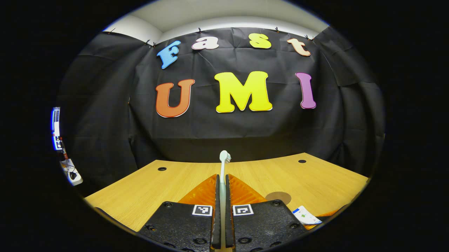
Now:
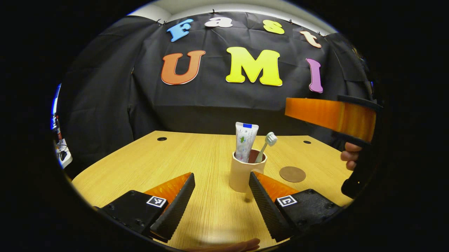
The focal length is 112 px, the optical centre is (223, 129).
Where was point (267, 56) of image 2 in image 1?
[255, 78]
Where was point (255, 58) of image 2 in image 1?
[243, 84]
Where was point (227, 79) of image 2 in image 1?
[217, 110]
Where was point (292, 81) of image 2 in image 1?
[282, 102]
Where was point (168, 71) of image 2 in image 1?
[162, 103]
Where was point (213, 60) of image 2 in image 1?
[202, 89]
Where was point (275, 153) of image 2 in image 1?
[265, 179]
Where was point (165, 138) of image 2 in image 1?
[165, 168]
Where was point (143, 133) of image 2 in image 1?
[145, 162]
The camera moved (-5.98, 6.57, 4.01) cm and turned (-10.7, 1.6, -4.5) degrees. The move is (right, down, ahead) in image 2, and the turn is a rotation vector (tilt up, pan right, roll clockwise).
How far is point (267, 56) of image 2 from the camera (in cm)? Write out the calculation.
Same point in image 1: (255, 78)
Lens distortion: too large to triangulate
Depth by eye ≈ 52.1 cm
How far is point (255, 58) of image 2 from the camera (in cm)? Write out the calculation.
Same point in image 1: (243, 84)
Lens distortion: too large to triangulate
Depth by eye ≈ 53.0 cm
